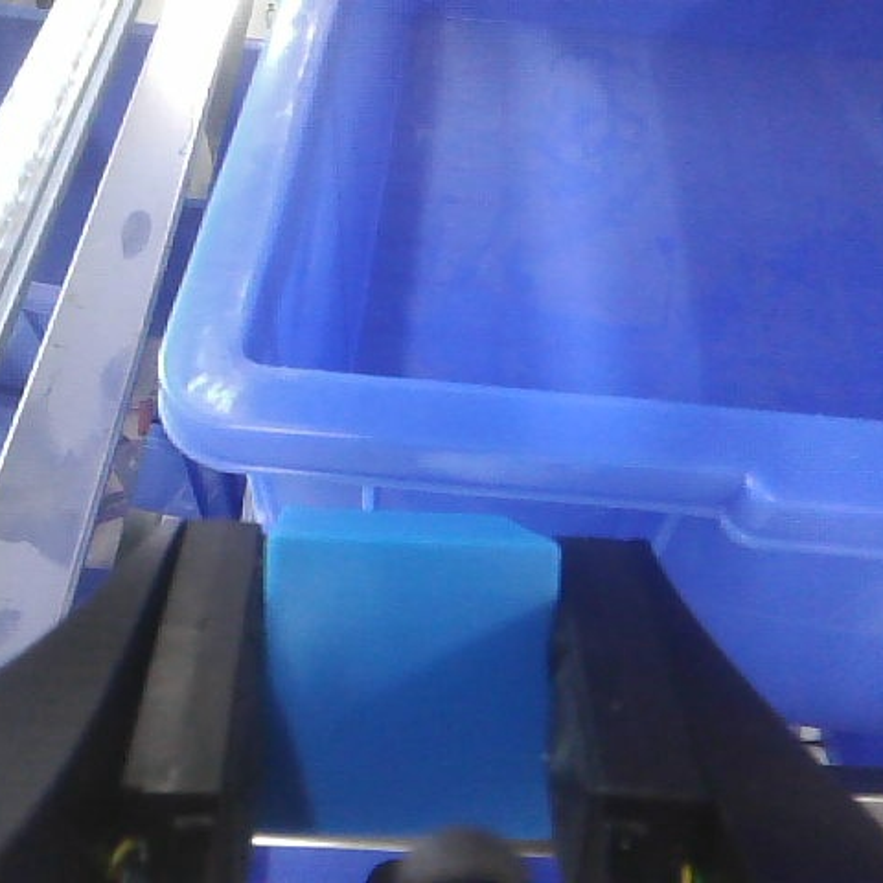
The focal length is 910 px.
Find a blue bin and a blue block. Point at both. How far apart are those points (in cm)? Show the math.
Blue bin: pixel (617, 267), depth ≈ 44.6 cm
Blue block: pixel (409, 620), depth ≈ 10.0 cm
Gap across the image ≈ 14.4 cm
Depth gap = 44.6 − 10.0 = 34.6 cm
Straight-line distance = √(gap across the image² + depth gap²) = √(14.4² + 34.6²) = 37.5 cm
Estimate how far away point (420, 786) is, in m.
0.102
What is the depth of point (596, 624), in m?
0.094
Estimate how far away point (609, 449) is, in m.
0.177
